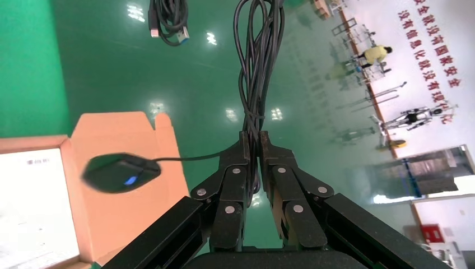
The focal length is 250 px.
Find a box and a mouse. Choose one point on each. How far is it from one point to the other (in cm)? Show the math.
Box: at (112, 217), depth ≈ 45.1 cm
Mouse: at (117, 172), depth ≈ 48.2 cm
Gap across the image ≈ 7.9 cm
Depth gap = 48.2 - 45.1 = 3.1 cm
Straight-line distance = √(gap across the image² + depth gap²) = √(7.9² + 3.1²) = 8.5 cm
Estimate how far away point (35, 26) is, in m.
0.513
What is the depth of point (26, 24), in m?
0.501
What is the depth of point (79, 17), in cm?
58.8
